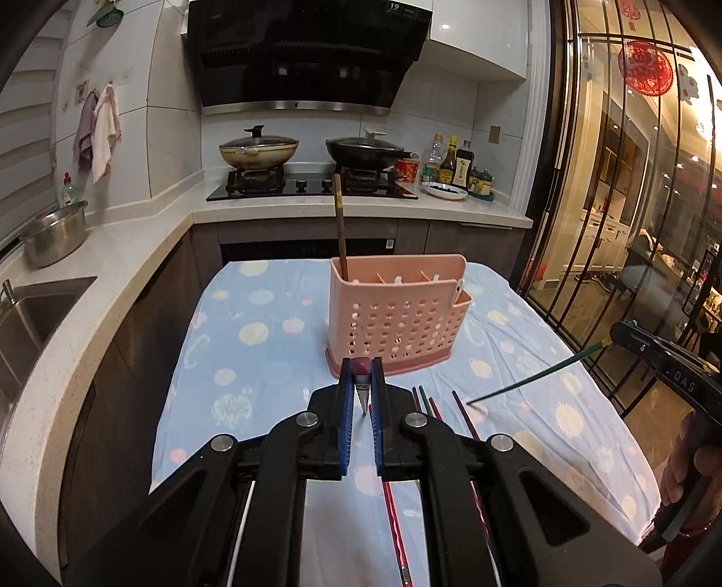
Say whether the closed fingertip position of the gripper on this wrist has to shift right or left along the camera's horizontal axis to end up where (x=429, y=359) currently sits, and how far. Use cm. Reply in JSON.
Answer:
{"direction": "right", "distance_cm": 9.8}

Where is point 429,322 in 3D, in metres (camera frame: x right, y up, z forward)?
(0.084, -0.036, 0.336)

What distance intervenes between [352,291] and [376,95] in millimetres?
1195

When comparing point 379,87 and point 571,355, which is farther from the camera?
point 379,87

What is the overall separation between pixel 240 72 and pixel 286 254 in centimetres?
84.3

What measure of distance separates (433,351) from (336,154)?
90.5cm

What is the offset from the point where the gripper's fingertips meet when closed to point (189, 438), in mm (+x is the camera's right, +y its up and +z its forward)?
(-193, -129, 106)

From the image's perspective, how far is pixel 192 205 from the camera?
0.76 metres

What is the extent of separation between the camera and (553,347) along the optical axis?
0.44m

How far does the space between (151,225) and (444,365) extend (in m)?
0.80

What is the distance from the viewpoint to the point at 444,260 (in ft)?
1.21

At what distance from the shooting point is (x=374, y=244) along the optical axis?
942mm

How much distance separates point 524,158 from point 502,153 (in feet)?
0.54

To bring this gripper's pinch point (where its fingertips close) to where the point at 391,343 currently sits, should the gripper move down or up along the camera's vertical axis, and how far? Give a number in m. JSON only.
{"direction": "down", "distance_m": 0.028}

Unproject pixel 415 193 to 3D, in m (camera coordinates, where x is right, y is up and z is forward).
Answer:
(0.220, 0.403, 1.066)

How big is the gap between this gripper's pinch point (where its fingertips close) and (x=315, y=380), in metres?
0.23

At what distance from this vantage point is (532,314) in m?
0.53

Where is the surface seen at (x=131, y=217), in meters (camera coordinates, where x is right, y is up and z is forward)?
(-0.738, 0.241, 0.638)

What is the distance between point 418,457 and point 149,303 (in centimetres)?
62.2

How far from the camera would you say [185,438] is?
0.23m

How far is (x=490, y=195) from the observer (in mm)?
1207

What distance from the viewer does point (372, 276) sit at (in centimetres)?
34.6

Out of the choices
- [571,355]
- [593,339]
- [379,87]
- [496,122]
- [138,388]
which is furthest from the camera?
[496,122]

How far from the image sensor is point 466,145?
1.11m

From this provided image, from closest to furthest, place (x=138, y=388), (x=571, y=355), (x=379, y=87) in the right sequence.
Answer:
(x=138, y=388) < (x=571, y=355) < (x=379, y=87)

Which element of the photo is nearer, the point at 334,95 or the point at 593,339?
the point at 593,339

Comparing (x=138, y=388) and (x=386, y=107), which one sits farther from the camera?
(x=386, y=107)
